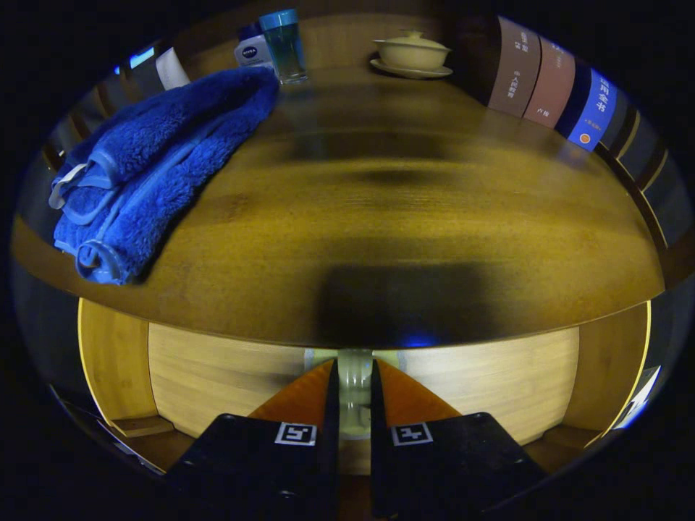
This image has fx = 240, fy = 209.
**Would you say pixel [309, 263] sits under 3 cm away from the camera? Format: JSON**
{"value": false}

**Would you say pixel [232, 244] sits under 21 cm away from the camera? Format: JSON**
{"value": true}

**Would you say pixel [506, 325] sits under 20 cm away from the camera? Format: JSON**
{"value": true}

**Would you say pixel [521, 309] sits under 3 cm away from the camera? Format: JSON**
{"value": false}

